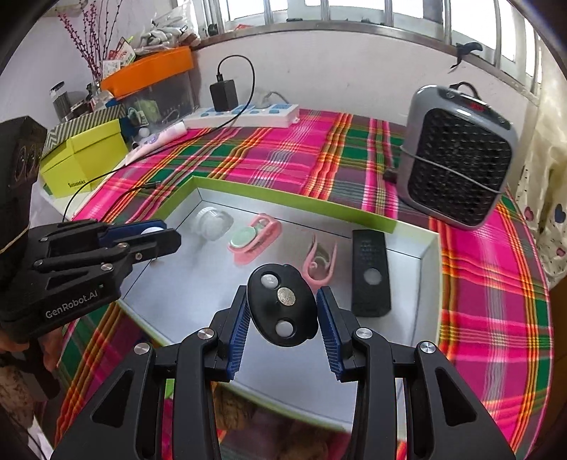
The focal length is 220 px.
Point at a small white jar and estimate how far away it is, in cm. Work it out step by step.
Position in the image: (211, 223)
Edge pixels: (197, 213), (225, 233)
Span in pixels = sqrt((225 - 197)^2 + (233 - 213)^2) = 34 px
True span ≈ 3.1 cm
Depth = focal length * true span / span in pixels = 220 * 3.1 / 34 = 20.1 cm
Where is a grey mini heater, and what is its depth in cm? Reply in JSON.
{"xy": [457, 155], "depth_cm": 13.1}
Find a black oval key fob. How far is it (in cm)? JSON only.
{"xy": [281, 309], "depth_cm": 10.1}
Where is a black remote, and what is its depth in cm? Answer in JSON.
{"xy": [370, 272], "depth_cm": 13.8}
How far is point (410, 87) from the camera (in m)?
0.331
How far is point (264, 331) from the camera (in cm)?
9.5
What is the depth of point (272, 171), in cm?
25.9
